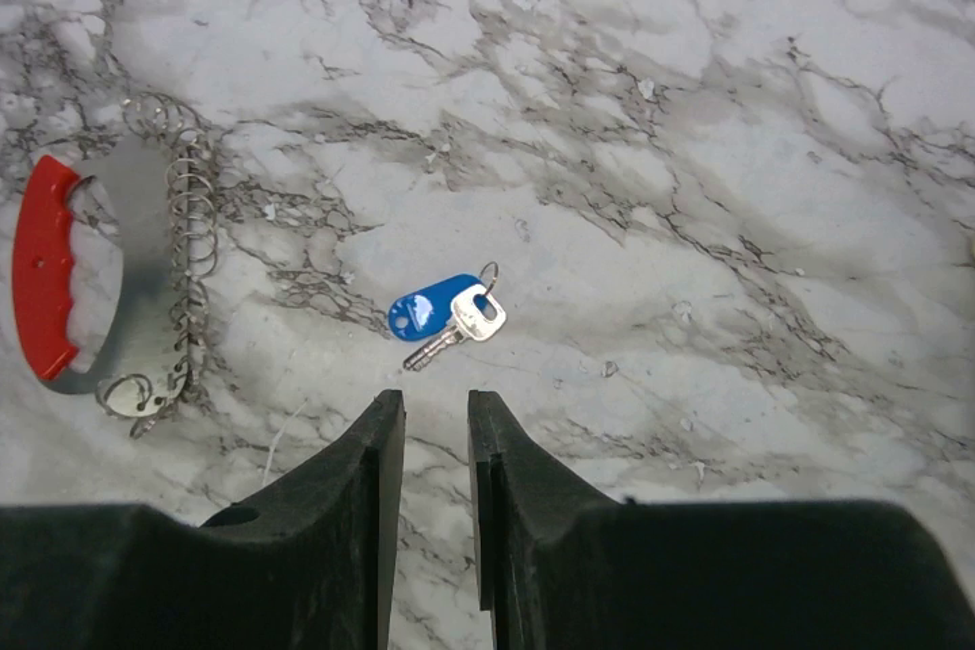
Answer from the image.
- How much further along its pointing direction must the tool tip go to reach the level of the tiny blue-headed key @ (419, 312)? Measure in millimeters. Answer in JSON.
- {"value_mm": 103}
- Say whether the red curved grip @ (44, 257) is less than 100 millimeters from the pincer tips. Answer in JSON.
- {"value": false}
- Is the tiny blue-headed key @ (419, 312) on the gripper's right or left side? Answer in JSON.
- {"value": "left"}
